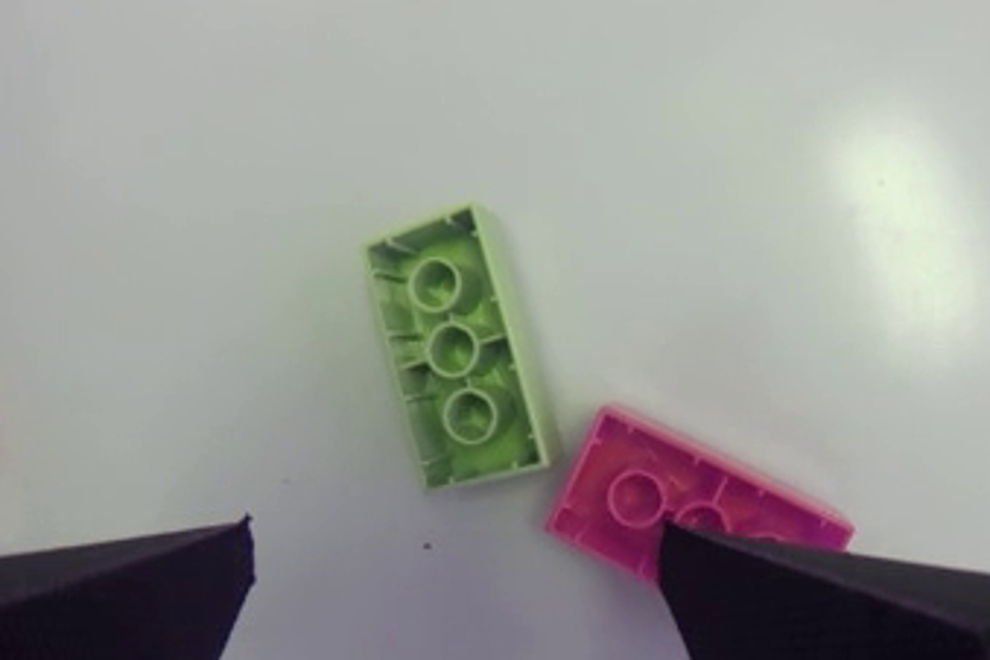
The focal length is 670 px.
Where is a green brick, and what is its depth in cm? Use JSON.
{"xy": [480, 430], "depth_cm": 15.8}
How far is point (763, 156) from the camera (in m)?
0.147
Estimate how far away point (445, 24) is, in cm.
17.6
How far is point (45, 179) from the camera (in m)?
0.243
